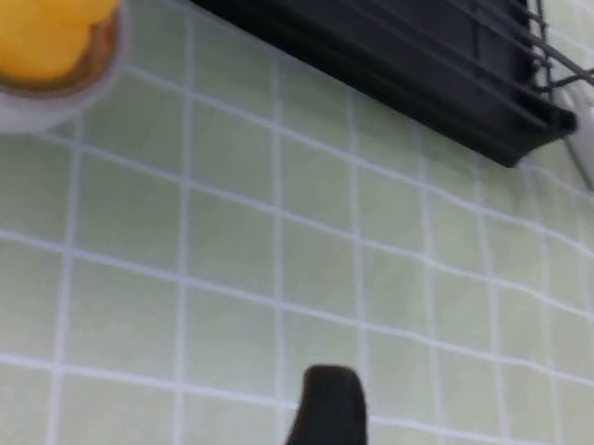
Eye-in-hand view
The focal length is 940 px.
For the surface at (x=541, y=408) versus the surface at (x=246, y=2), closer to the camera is the surface at (x=246, y=2).
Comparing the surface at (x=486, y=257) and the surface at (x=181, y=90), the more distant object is the surface at (x=486, y=257).
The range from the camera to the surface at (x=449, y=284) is 17.8 inches.
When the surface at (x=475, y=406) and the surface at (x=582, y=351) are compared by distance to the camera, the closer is the surface at (x=475, y=406).
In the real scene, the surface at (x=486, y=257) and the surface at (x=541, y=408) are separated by 3.0 inches, point to point.
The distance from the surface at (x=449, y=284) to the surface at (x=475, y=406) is 2.3 inches.
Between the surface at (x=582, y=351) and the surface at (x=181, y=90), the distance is 10.5 inches.
